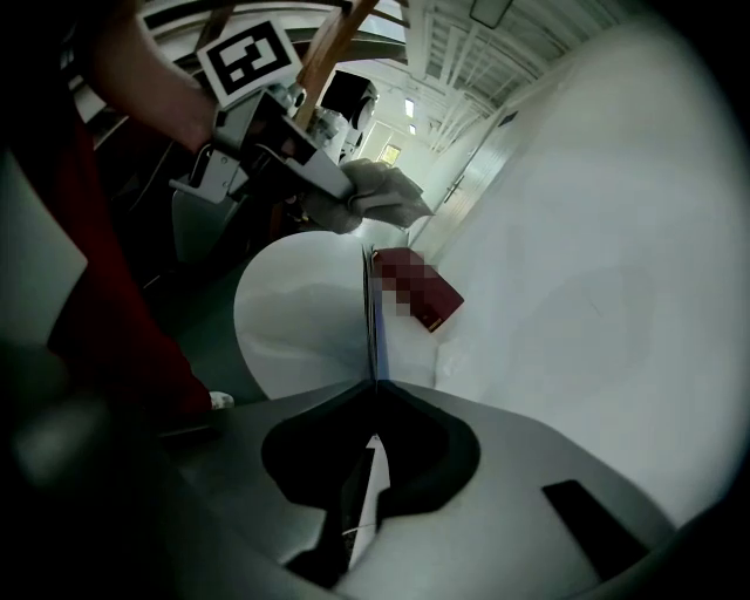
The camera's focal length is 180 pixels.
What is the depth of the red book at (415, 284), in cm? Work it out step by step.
Real span ≈ 21.8 cm
Edges: (377, 249), (448, 315)
Span in the image = sqrt((448 - 377)^2 + (315 - 249)^2) = 97 px
Distance = focal length * real span / span in the image = 180 * 21.8 / 97 = 40.5 cm
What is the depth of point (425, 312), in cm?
35.5
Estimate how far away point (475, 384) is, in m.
0.263
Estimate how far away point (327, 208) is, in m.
0.182
